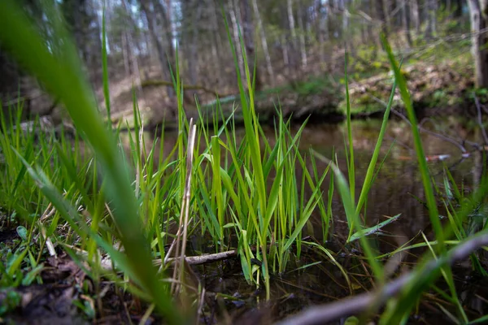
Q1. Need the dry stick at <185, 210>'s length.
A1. 240 millimetres.

